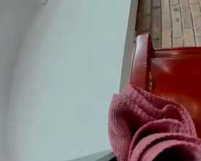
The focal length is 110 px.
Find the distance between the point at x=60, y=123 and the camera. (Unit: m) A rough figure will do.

About 0.59 metres from the camera.

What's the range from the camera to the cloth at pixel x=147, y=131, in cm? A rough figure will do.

Estimated at 8 centimetres.

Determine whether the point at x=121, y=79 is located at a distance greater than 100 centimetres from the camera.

No.

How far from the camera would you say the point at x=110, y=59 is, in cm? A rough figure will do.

The camera is 48 centimetres from the point at x=110, y=59.

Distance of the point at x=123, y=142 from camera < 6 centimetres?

No.

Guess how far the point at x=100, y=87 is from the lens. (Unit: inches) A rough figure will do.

Roughly 19 inches.

